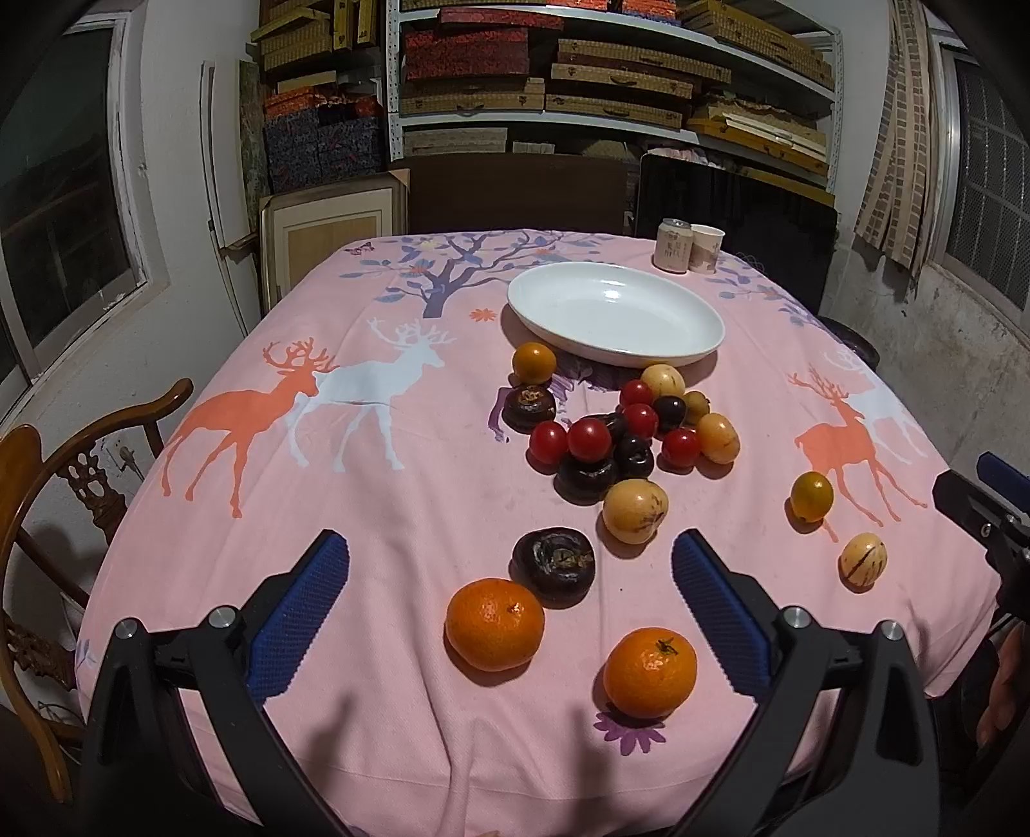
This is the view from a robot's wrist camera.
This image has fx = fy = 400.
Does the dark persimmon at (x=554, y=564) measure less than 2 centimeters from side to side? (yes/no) No
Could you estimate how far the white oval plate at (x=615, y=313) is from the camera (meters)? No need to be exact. 0.47 meters, roughly.
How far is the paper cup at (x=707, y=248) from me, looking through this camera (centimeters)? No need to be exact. I'd say 61 centimeters.
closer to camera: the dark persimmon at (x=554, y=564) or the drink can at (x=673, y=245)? The dark persimmon sits closer.
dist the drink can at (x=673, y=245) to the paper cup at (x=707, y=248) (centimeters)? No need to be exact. The distance is about 8 centimeters.
